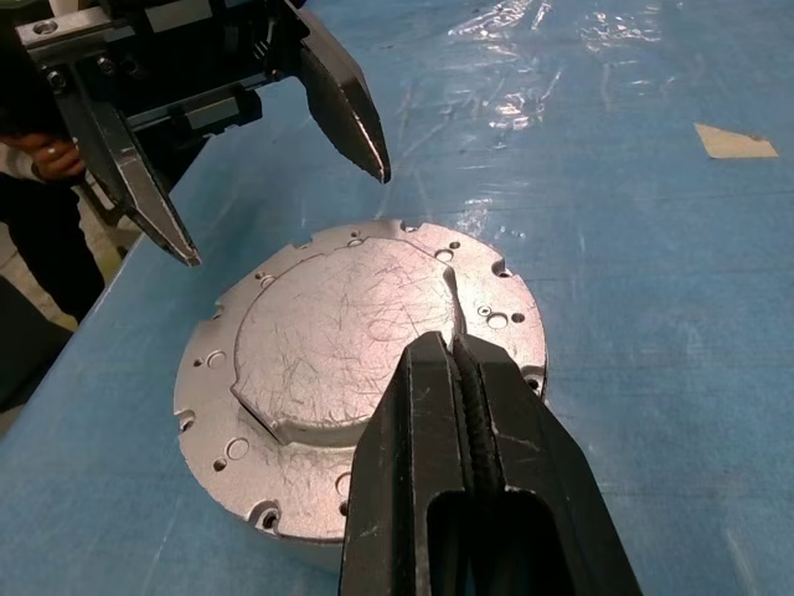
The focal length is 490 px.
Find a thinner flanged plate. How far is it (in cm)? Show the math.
Location: (282, 381)
Opposite edges: (199, 479), (500, 256)
Span in the image = sqrt((500 - 199)^2 + (479 - 256)^2) = 375 px
Actual span ≈ 9.4 cm
Distance from the camera = focal length * actual span / span in the image = 490 * 9.4 / 375 = 12.3 cm
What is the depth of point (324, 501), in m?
0.100
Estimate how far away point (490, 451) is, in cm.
6.3
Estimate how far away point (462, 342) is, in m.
0.095
